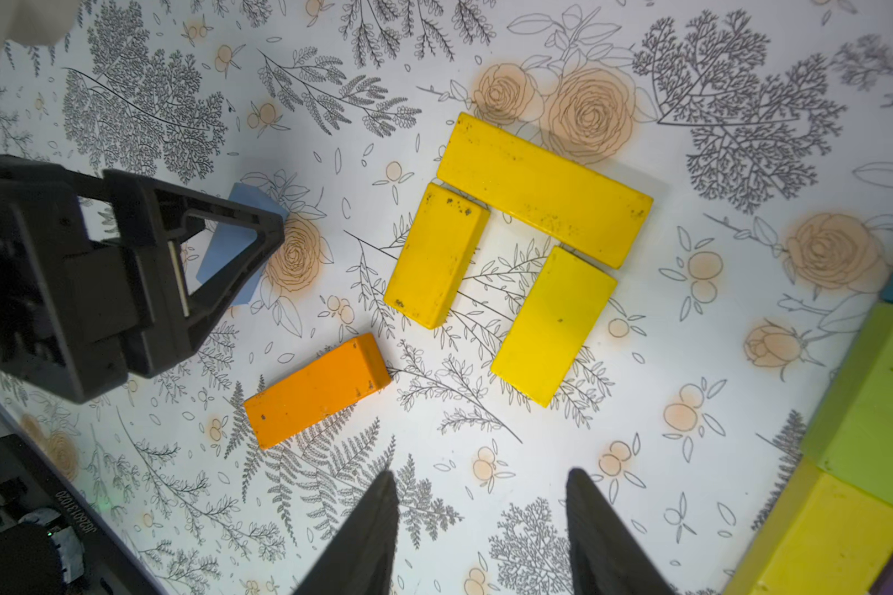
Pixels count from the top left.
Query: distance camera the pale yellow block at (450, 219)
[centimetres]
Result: Estimated at 17.0 centimetres.
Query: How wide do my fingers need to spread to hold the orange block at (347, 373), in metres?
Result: About 0.027 metres.
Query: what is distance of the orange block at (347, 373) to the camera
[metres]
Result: About 0.190 metres from the camera.
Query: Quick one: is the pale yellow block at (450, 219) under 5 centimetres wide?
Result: Yes
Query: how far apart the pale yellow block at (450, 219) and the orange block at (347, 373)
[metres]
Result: Around 0.092 metres.
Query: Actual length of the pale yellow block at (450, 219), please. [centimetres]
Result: Approximately 5.9 centimetres.
